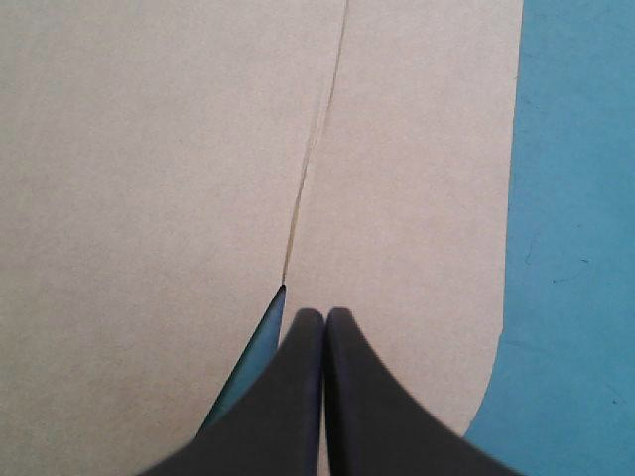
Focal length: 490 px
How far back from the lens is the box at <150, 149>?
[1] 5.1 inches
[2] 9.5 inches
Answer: [2] 9.5 inches
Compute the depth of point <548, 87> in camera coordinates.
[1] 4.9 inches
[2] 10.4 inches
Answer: [2] 10.4 inches
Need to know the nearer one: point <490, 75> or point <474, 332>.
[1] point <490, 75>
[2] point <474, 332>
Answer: [2] point <474, 332>
